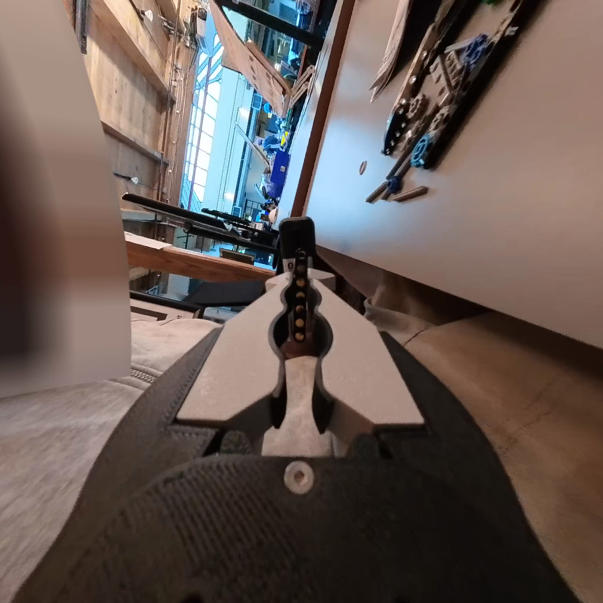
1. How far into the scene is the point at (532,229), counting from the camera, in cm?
That's 10.1 cm.
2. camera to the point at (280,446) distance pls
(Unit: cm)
17.9 cm or so.
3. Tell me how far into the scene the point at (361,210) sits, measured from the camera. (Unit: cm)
29.0 cm or so.
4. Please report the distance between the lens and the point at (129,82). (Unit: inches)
159.4 in from the camera.
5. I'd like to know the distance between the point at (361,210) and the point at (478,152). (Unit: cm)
Just about 15.7 cm.
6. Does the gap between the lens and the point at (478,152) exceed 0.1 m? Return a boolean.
true
